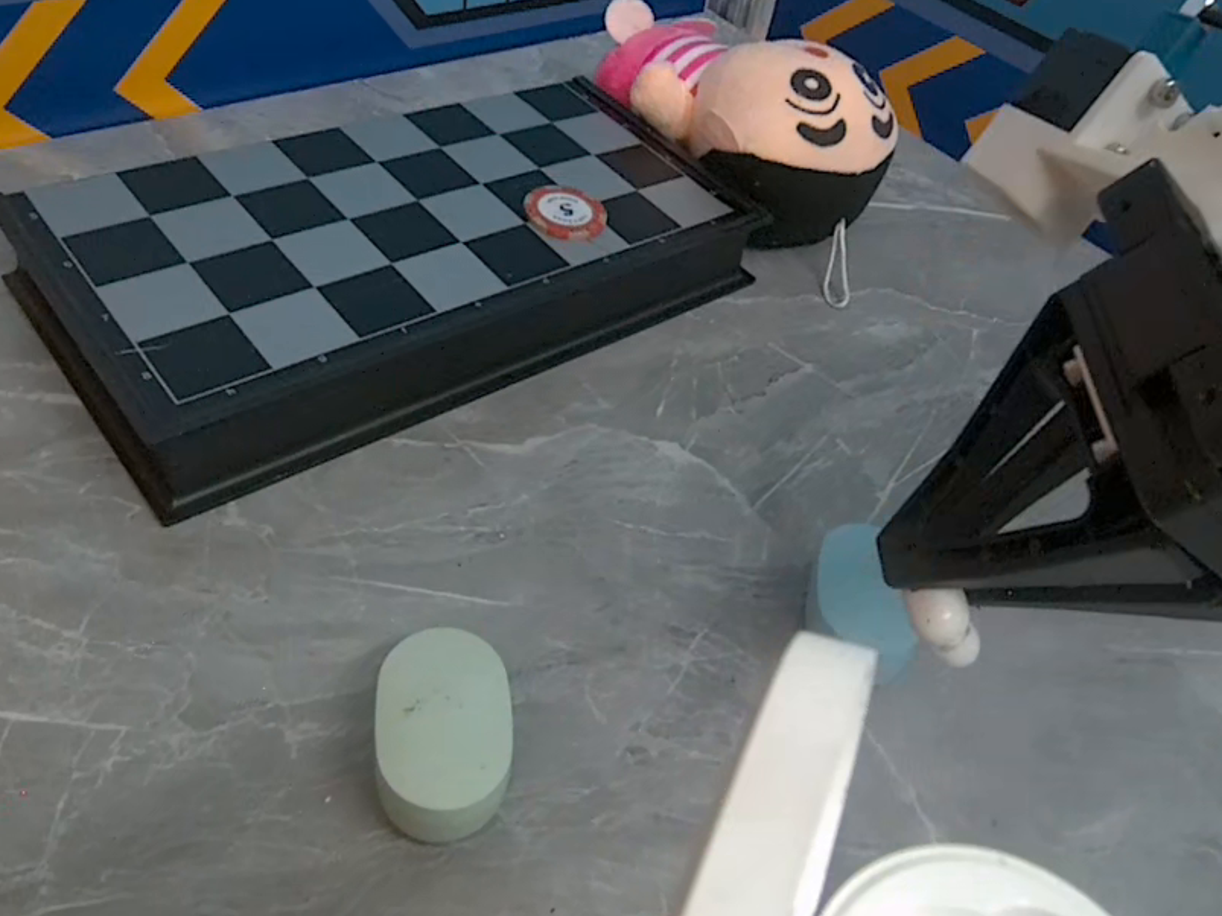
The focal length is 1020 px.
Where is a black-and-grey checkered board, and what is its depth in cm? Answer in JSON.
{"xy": [256, 253], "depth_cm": 42.2}
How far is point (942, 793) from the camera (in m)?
0.35
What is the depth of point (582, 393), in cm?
45.9
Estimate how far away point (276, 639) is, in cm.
34.0
